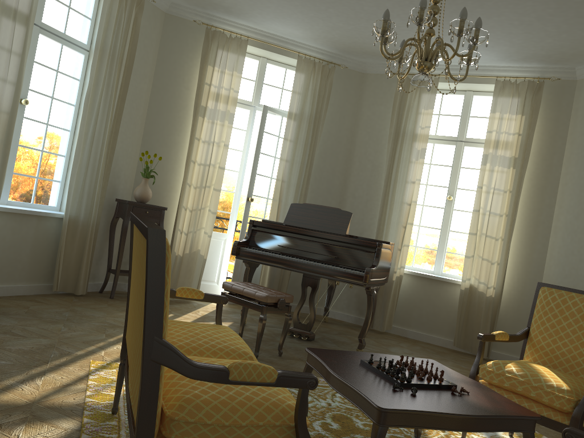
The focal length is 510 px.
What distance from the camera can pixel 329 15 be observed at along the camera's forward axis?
576 centimetres

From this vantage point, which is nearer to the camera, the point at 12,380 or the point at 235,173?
the point at 12,380

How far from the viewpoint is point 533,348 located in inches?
134

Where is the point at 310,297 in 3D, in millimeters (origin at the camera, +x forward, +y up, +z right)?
(5411, -845, 198)

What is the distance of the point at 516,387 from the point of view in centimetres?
294

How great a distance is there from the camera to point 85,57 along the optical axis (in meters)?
5.69

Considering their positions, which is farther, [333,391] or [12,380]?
[333,391]

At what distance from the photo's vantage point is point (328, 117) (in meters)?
7.06

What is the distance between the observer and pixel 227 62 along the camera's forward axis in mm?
6420

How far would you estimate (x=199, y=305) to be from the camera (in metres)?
6.24

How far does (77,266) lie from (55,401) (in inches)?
116

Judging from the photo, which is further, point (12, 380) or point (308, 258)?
point (308, 258)

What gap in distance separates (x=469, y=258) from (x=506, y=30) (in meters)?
2.62

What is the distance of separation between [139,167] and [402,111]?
349cm

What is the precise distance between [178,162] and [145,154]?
0.62m

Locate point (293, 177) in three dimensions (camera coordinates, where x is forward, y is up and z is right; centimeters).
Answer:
(675, 56, 2)

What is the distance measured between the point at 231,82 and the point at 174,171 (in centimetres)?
135

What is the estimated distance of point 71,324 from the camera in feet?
14.2

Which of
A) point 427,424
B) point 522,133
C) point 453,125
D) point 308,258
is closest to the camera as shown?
point 427,424

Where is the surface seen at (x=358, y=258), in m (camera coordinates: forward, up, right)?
(4.97, -0.39, 0.65)

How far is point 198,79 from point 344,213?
258 cm

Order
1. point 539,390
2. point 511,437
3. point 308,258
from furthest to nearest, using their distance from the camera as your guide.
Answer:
point 308,258 > point 511,437 > point 539,390

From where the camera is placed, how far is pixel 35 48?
5113mm
